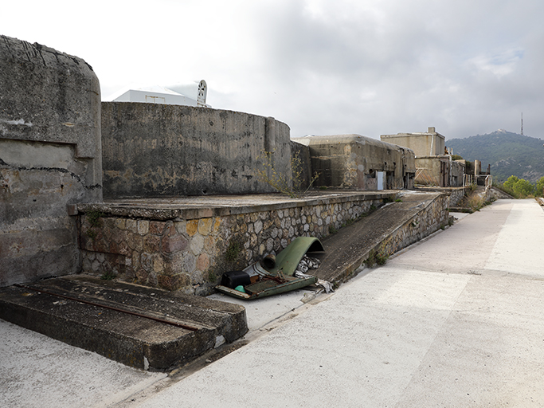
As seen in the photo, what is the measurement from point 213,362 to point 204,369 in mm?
158

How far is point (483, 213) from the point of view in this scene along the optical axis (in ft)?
56.6

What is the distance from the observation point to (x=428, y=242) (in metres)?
9.33

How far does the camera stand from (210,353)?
3.24m

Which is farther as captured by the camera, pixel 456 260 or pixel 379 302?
pixel 456 260

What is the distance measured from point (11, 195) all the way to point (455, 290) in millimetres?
5707

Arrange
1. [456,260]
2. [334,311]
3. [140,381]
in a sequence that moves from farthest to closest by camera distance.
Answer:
[456,260], [334,311], [140,381]

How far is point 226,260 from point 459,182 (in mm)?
30801

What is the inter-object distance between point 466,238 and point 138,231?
873 cm

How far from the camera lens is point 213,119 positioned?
27.4ft

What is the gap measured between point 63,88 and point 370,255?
515 centimetres

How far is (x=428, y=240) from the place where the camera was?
9.71 meters

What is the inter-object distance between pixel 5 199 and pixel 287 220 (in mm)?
3831

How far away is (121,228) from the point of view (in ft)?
15.5

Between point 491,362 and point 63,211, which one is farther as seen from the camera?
point 63,211

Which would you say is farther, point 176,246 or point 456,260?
point 456,260

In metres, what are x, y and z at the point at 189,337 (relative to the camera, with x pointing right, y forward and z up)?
(-0.67, 3.07, -1.07)

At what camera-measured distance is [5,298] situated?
3.94 metres

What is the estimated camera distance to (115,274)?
4.82 metres

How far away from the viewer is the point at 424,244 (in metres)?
9.09

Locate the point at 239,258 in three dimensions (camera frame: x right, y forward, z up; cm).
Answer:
(-45, 527, -75)

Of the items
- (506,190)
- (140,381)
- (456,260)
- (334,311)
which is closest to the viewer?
(140,381)

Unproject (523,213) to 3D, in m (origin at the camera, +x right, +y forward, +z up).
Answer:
(11.26, 16.95, -0.44)
